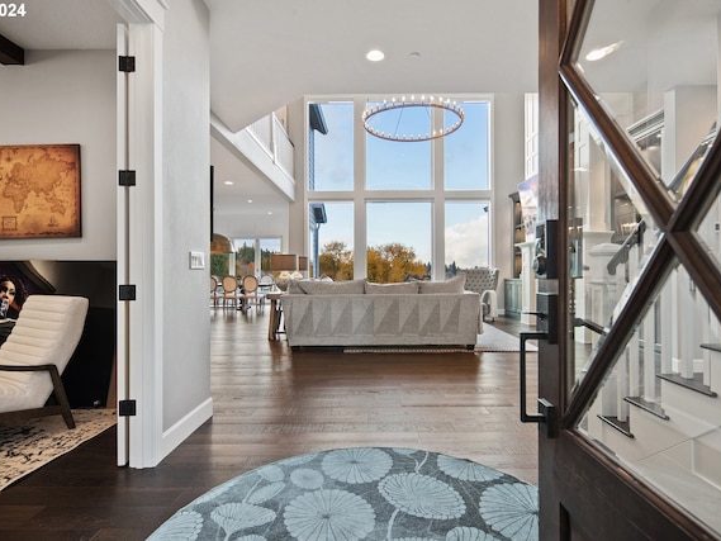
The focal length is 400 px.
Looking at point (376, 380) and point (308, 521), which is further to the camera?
point (376, 380)

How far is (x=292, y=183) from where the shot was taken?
9576mm

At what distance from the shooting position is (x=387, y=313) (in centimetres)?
505

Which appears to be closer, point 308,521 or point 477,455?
point 308,521

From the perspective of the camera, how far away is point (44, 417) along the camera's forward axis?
9.11ft

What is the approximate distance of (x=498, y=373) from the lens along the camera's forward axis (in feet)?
12.7

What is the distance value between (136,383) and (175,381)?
27cm

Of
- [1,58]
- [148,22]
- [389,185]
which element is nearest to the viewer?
[148,22]

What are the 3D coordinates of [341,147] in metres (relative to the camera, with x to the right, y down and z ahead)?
(-0.47, -3.12, 10.20)

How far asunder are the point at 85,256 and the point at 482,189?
860cm

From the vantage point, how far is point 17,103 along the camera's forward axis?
10.5 feet

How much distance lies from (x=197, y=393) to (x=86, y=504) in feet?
2.93

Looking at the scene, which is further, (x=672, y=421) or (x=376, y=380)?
(x=376, y=380)

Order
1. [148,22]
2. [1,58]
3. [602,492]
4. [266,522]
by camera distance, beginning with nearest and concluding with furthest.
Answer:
[602,492]
[266,522]
[148,22]
[1,58]

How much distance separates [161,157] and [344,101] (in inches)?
348

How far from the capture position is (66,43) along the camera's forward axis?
3.05m

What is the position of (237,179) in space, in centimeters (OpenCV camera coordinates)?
(-230, -172, 765)

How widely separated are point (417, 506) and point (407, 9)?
122 inches

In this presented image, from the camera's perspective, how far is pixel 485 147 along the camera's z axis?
9944 millimetres

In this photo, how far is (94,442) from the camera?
245cm

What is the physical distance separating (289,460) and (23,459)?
1.44 metres

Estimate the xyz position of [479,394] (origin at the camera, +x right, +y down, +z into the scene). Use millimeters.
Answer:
(956, 992, 3180)

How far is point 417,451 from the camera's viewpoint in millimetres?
2180
